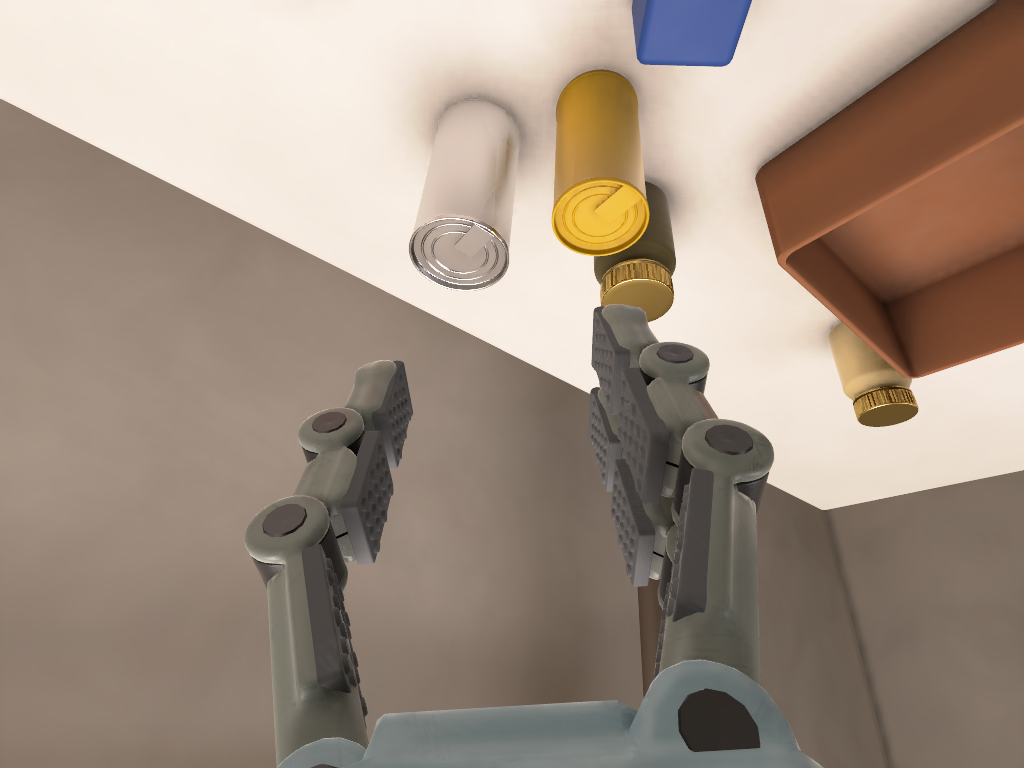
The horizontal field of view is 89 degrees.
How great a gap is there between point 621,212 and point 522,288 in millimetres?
226

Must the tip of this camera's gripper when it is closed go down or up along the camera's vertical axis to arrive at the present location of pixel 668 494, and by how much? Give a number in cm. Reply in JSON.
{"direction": "down", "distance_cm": 1.9}

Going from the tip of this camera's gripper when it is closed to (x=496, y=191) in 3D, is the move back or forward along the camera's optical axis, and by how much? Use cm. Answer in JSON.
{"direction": "forward", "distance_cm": 17.3}

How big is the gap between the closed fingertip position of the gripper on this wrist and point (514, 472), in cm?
141.9

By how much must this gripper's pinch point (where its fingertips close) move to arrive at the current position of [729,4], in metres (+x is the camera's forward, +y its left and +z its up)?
(0.103, -0.107, 0.184)

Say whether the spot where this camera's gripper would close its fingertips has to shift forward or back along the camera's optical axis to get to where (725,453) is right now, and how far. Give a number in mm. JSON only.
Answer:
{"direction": "back", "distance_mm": 59}

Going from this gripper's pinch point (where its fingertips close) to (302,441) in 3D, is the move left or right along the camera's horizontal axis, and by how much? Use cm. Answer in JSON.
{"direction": "left", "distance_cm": 4.4}

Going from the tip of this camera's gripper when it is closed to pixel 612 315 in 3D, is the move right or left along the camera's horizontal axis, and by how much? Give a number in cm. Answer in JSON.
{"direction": "right", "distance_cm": 2.9}

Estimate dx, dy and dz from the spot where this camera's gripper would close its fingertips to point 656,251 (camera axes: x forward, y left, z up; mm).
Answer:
(221, -105, 96)

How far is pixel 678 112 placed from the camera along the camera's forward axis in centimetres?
35.5

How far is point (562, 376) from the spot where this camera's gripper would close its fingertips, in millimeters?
508

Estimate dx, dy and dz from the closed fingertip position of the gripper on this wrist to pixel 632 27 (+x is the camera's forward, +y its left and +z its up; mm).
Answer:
(167, -76, 217)

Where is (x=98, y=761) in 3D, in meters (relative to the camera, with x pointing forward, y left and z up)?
(0.801, 0.634, -0.579)

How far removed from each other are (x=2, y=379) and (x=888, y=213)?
50.34 inches

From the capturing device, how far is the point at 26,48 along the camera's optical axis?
1.142 feet

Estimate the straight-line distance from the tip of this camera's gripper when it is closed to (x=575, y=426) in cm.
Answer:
166.5

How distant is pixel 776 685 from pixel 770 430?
1720mm

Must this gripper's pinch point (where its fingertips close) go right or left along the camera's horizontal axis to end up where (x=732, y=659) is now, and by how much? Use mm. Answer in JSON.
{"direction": "right", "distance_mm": 30}

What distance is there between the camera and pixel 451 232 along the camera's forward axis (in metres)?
0.307

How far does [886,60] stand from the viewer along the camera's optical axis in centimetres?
31.9
